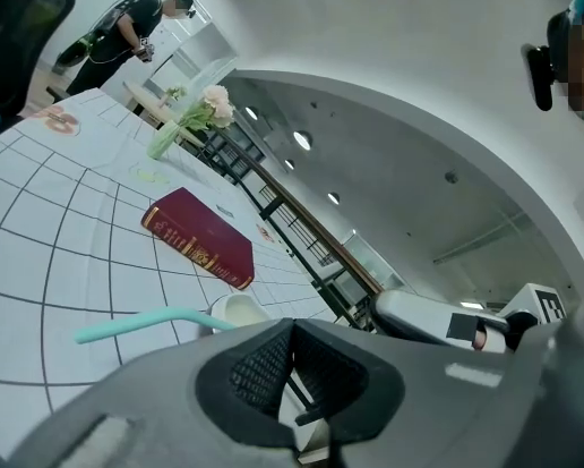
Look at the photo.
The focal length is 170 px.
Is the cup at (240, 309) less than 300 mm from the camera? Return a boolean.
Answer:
true
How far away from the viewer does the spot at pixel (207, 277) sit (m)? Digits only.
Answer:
0.277
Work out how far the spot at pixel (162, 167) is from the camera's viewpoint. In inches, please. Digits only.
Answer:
16.5
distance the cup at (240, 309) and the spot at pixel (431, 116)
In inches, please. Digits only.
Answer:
62.0
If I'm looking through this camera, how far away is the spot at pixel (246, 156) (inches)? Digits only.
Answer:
59.5
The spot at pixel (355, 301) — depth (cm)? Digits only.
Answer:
541.1
